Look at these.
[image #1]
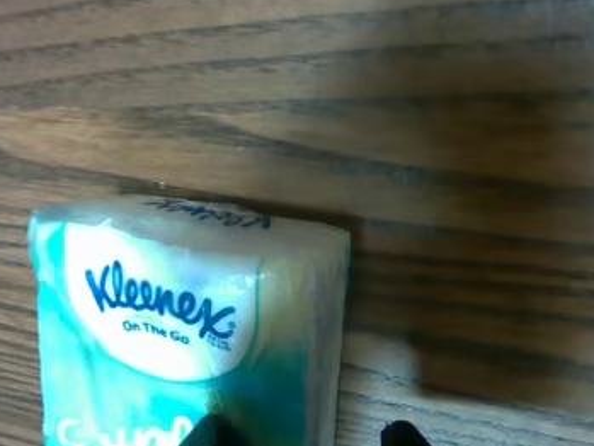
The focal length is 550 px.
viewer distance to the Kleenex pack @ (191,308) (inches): 3.4
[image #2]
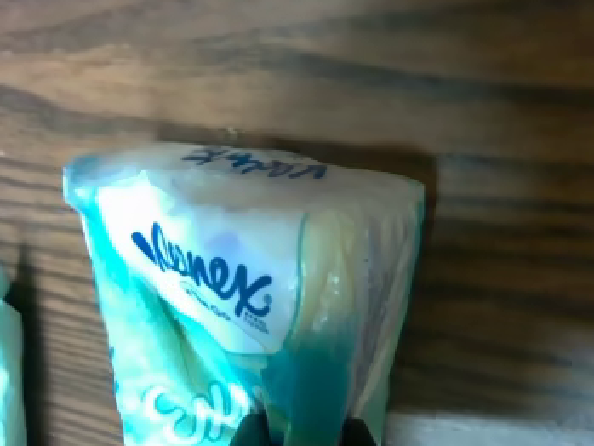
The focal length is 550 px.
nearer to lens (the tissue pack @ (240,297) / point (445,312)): tissue pack @ (240,297)
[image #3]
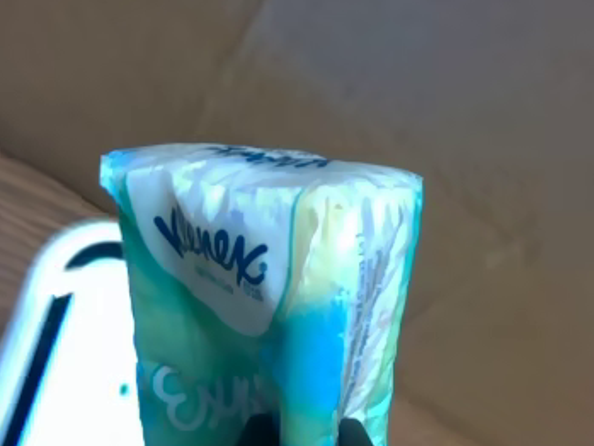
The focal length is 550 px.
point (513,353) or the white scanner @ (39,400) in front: white scanner @ (39,400)
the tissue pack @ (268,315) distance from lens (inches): 3.0
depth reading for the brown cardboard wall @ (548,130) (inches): 7.9
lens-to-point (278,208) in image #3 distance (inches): 2.8
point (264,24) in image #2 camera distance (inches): 3.5
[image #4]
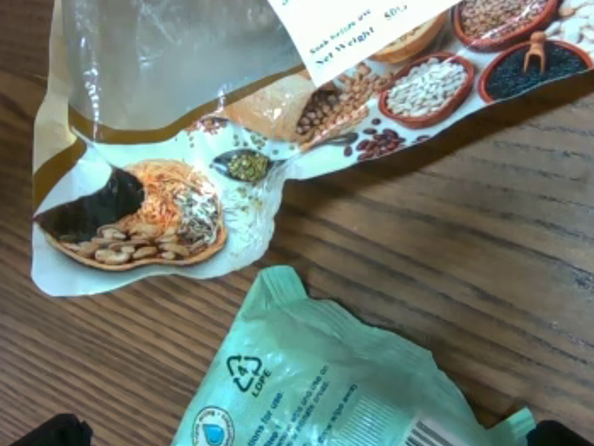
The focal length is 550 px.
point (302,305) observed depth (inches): 5.7
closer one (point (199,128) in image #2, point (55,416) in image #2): point (199,128) in image #2
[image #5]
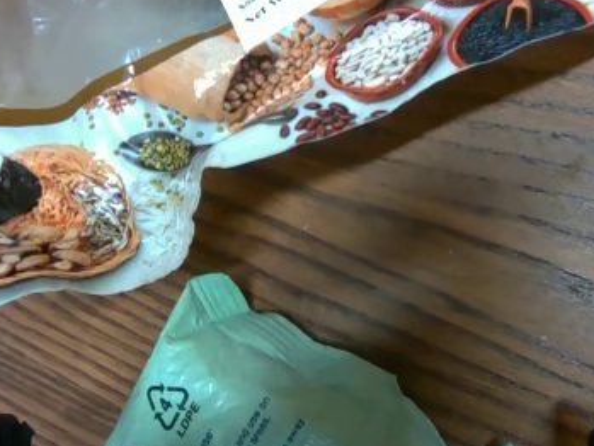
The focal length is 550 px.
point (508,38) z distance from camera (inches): 3.4
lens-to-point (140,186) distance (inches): 4.0
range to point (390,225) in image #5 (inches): 4.8
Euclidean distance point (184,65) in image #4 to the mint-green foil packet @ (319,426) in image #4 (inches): 3.5
